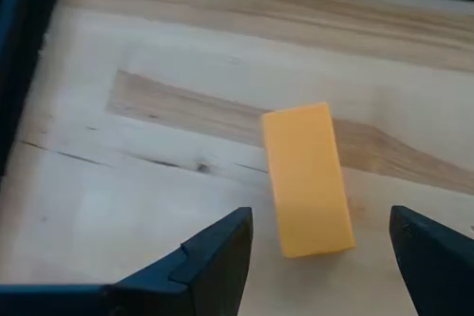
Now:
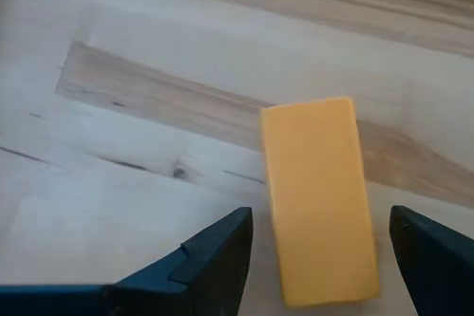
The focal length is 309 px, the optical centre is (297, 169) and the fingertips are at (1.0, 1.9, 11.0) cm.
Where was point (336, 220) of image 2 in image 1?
[319, 196]
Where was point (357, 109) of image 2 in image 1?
[335, 112]
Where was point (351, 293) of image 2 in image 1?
[333, 246]
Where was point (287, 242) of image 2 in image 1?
[284, 213]
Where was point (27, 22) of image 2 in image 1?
[84, 56]
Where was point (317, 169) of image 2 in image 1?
[304, 160]
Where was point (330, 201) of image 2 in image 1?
[314, 183]
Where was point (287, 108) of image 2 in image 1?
[280, 114]
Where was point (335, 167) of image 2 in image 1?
[318, 157]
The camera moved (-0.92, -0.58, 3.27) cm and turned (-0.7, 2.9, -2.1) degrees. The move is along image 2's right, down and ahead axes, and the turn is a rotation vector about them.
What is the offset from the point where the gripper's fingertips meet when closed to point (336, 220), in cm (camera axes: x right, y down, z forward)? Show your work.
In image 1: (319, 196)
Lens distortion: small
Corrected for the turn = (319, 196) rotated by (0.7, -2.9, 2.1) degrees = (302, 193)
Parallax in x = 302 - 336 = -34 px
Pixels from centre = 302 - 297 = 5 px
Depth = (focal length · move right - pixels from centre · move ahead) / parallax = (309 · (-0.92) - 5 · 3.27) / (-34) = (-284.28 - 16.35) / (-34) = -300.63 / (-34) = 8.8 cm
Right of the camera = (x - centre x) · depth / focal length = (336 - 297) · 8.8 / 309 = 1.1 cm
Down from the camera = (y - centre y) · depth / focal length = (220 - 169) · 8.8 / 309 = 1.5 cm
From the fingertips = (right, down, depth) - fingertips = (1.1, 1.5, 8.8) - (1.0, 1.9, 11.0) = (0.1, -0.4, -2.2) cm
If I closed now, would that point be between the fingertips? maybe
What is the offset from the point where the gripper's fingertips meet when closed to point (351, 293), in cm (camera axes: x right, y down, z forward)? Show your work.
In image 1: (333, 246)
Lens distortion: small
Corrected for the turn = (333, 246) rotated by (0.7, -2.9, 2.1) degrees = (314, 243)
Parallax in y = 243 - 293 = -50 px
Pixels from centre = 243 - 169 = 74 px
Depth = (focal length · move down - pixels from centre · move ahead) / parallax = (309 · (-0.58) - 74 · 3.27) / (-50) = (-179.22 - 241.98) / (-50) = -421.2 / (-50) = 8.4 cm
Right of the camera = (x - centre x) · depth / focal length = (351 - 297) · 8.4 / 309 = 1.5 cm
Down from the camera = (y - centre y) · depth / focal length = (293 - 169) · 8.4 / 309 = 3.4 cm
From the fingertips = (right, down, depth) - fingertips = (1.5, 3.4, 8.4) - (1.0, 1.9, 11.0) = (0.5, 1.5, -2.6) cm
If I closed now, would that point be between the fingertips? maybe
